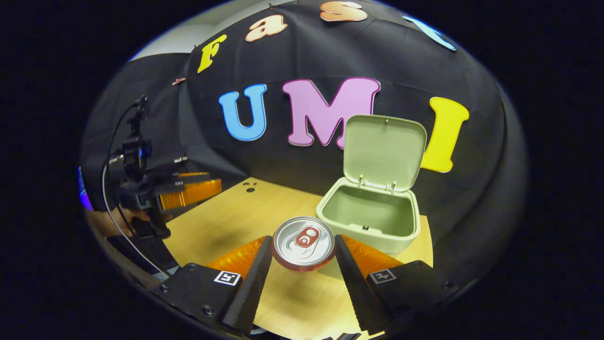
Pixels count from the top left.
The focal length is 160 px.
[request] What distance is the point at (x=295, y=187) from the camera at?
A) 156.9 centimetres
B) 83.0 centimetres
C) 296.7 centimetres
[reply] B)
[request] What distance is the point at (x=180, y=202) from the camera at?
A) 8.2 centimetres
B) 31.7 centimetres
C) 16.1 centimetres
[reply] C)
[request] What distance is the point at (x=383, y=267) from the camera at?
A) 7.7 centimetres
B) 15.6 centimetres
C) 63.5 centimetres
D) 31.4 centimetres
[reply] A)
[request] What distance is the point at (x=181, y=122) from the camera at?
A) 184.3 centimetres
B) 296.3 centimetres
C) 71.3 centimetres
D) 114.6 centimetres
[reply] C)
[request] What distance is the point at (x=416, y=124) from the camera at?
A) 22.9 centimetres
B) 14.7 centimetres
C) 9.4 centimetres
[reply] A)
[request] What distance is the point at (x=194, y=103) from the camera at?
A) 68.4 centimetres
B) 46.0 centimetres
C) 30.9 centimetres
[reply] A)
